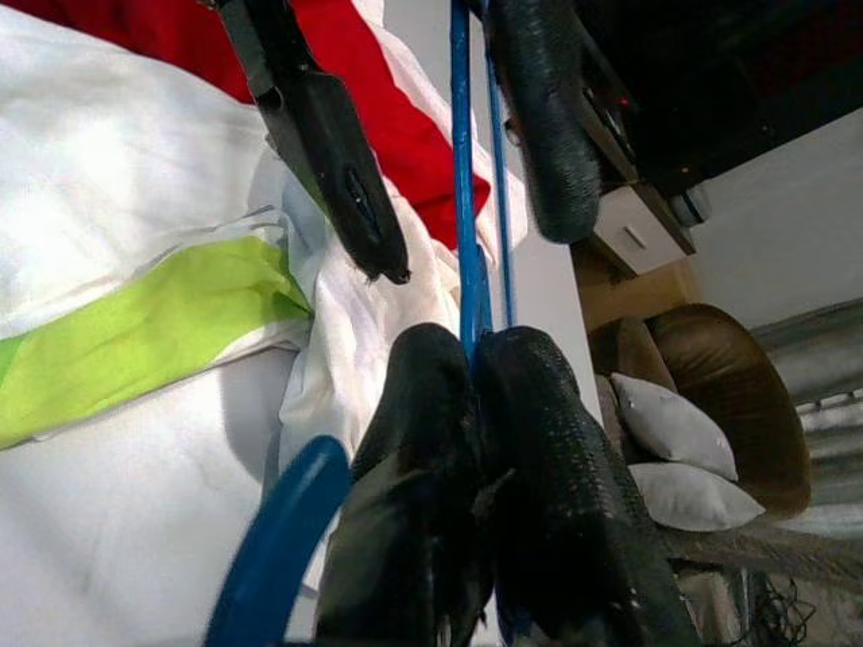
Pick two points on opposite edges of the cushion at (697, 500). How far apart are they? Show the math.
Physical size ≈ 14.2 cm
Endpoints: (697, 468), (697, 530)
Size in the image = 530 - 468 = 62 px
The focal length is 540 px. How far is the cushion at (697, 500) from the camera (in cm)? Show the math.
Distance = focal length * physical size / size in the image = 540 * 14.2 / 62 = 123.7 cm
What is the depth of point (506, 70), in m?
0.104
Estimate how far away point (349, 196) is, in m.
0.144
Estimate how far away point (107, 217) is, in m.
0.224
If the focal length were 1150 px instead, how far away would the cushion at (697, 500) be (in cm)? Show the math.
Distance = focal length * physical size / size in the image = 1150 * 14.2 / 62 = 263.4 cm
